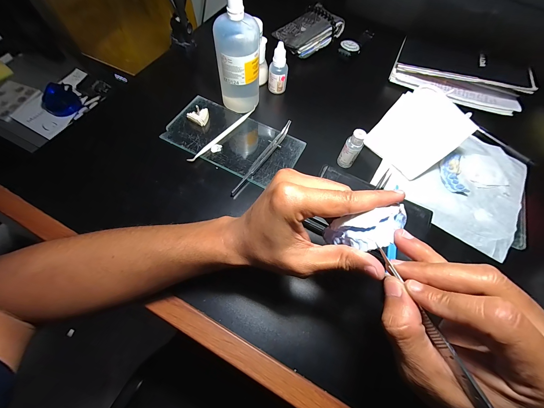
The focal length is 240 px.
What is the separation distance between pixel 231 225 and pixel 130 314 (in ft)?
3.09

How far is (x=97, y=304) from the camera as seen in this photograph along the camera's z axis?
227 millimetres

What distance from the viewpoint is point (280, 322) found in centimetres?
26.1

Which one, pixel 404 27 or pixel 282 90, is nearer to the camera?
pixel 282 90

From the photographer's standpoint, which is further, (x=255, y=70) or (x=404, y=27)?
(x=404, y=27)

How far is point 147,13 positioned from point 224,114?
14.82 inches

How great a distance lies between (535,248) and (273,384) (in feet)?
1.36

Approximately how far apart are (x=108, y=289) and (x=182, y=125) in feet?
0.81

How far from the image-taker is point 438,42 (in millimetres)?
485

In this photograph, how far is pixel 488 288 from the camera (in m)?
0.14

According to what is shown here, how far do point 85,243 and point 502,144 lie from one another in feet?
1.85

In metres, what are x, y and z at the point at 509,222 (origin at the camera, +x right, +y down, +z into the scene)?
(0.314, 0.024, 0.316)

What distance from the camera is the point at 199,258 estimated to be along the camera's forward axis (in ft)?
0.70

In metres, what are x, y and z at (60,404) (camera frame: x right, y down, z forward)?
(-0.694, 0.657, 0.780)

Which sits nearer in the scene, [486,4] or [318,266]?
[318,266]

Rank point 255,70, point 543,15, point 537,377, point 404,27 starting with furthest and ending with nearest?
point 404,27, point 543,15, point 255,70, point 537,377

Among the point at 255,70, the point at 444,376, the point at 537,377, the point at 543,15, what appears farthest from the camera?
the point at 543,15

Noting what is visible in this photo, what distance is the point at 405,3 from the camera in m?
0.48

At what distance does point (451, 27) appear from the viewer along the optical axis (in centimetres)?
46.1

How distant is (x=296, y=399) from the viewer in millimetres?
227

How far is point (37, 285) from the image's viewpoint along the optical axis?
0.20 meters

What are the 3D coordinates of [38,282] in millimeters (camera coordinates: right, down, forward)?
(-196, 65, 200)

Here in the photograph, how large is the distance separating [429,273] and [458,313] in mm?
28
